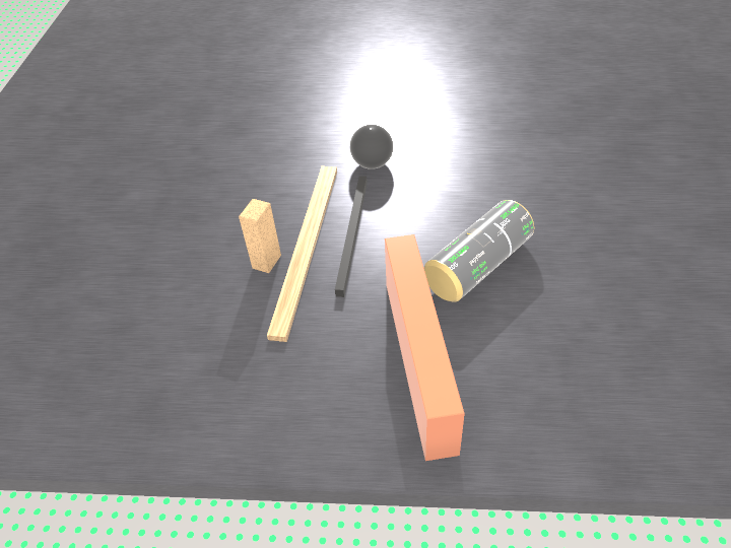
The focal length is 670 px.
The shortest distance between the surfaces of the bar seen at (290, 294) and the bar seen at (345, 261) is 3 centimeters.
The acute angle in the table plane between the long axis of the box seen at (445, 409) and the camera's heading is 5 deg.
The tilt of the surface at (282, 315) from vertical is 90 deg.
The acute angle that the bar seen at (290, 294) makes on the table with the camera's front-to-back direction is 13 deg.
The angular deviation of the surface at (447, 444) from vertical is 0 deg.
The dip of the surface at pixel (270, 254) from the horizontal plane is 90 deg.
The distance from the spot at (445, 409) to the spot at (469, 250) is 21 centimeters.
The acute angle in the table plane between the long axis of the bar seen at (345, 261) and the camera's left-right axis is 82 deg.
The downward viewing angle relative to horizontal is 48 deg.
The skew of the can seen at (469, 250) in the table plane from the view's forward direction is 48 deg.
